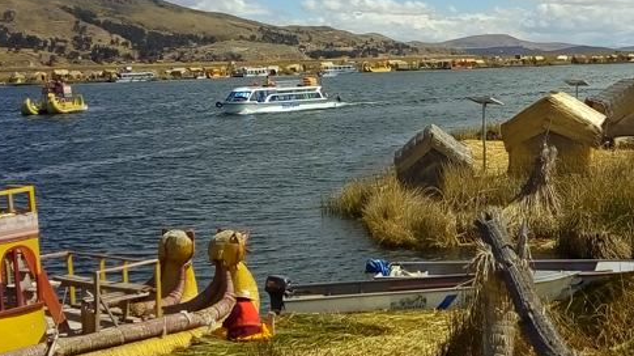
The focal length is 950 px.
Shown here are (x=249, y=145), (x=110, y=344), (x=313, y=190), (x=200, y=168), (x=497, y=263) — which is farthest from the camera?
(x=249, y=145)

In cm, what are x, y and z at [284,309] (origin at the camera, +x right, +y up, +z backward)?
(-56, -239, -1769)

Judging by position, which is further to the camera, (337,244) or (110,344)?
(337,244)

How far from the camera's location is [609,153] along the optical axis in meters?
28.8

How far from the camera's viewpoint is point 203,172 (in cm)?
4369

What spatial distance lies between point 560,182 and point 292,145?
3065 cm

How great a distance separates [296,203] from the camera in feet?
109

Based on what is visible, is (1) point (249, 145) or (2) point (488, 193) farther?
(1) point (249, 145)

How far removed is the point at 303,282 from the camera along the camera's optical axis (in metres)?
22.7

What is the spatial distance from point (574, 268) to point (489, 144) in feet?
74.9

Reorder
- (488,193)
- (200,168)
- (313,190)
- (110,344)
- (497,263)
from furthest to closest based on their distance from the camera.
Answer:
(200,168) → (313,190) → (488,193) → (110,344) → (497,263)

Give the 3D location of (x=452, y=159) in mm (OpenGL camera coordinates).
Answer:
(3968, 547, -27392)

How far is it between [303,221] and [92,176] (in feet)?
55.0

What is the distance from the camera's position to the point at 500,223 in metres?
4.97

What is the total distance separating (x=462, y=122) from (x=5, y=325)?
166 ft

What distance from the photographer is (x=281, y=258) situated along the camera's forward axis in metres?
25.1

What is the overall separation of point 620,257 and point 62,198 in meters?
24.3

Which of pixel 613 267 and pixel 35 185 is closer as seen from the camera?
pixel 613 267

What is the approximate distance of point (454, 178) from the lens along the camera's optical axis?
86.8 ft

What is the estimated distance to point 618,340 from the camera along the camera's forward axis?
9.71m

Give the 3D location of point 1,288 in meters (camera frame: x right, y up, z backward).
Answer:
(-4.46, -1.56, -14.30)

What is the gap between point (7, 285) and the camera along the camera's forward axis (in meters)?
15.9

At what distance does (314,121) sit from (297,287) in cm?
5293
